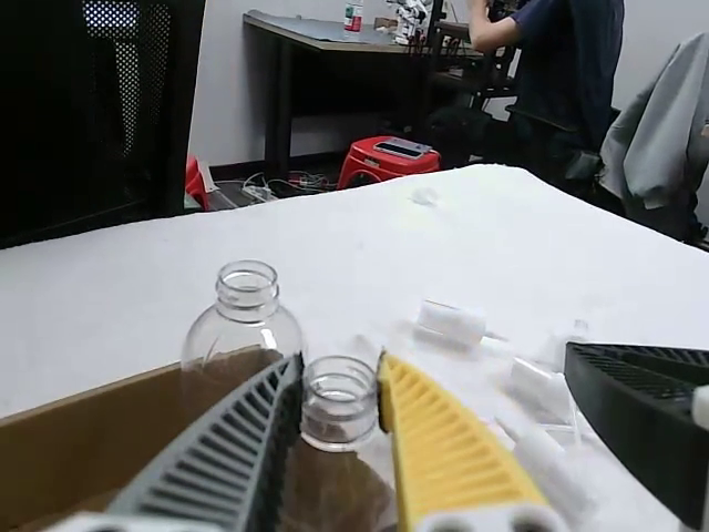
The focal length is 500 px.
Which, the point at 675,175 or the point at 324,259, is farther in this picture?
the point at 675,175

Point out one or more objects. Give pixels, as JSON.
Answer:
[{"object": "small clear plastic bottle", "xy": [338, 405]}]

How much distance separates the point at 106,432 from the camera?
18.7 cm

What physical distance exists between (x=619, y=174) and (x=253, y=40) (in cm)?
137.1

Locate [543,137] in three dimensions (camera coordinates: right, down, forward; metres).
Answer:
(0.570, -0.393, 1.527)

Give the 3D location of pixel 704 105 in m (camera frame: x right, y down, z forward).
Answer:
(0.855, -0.396, 1.225)

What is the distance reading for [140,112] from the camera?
499mm

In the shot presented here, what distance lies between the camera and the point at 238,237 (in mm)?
394

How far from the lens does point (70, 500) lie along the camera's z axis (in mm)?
195

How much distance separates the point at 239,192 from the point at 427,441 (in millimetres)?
1998

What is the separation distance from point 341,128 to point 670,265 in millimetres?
1972

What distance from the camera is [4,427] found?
0.529 feet

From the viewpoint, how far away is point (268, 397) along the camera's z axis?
10.9cm

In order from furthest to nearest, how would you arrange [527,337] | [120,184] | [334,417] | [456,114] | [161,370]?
[456,114]
[120,184]
[527,337]
[161,370]
[334,417]

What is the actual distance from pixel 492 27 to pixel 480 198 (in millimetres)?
1221

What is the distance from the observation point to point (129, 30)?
0.43m

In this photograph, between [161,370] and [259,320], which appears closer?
[259,320]

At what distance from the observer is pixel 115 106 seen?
1.554 ft
